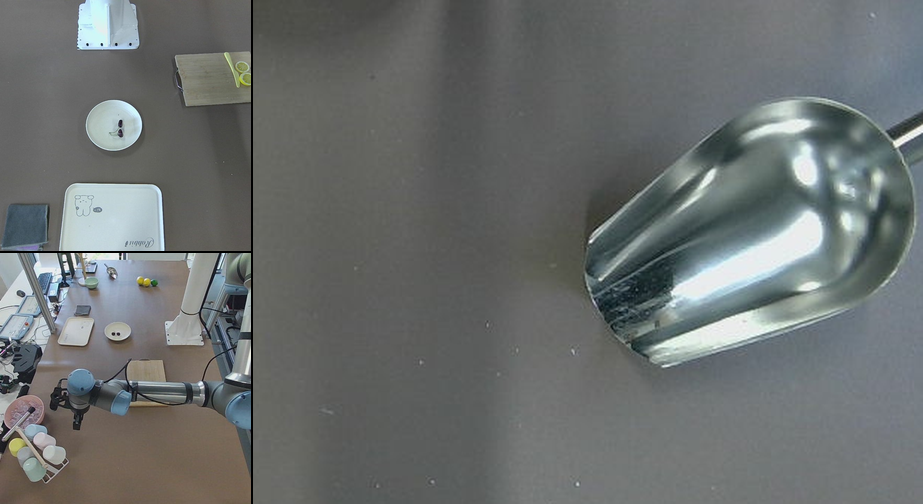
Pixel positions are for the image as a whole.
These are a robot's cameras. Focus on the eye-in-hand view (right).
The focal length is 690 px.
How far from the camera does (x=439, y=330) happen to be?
33.8 cm

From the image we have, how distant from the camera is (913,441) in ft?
1.14

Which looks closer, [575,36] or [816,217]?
[816,217]

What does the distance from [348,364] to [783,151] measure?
23.1 cm

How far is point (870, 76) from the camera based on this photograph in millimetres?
351

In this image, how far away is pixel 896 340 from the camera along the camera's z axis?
34.9cm

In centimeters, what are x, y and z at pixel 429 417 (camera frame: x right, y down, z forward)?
(-7.8, 8.1, 33.7)

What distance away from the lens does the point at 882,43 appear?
35.2 centimetres

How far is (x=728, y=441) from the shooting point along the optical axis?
34.4cm

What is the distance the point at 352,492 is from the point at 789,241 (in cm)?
24.1

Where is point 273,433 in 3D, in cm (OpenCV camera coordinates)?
(-15.5, 8.9, 33.3)

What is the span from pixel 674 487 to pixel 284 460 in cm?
19.0

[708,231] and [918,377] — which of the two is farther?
[918,377]

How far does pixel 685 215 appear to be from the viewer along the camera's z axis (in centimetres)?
32.4

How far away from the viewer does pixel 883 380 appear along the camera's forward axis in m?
0.35

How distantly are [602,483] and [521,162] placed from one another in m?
0.16

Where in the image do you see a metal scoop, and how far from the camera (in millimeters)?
(759, 229), 323 millimeters
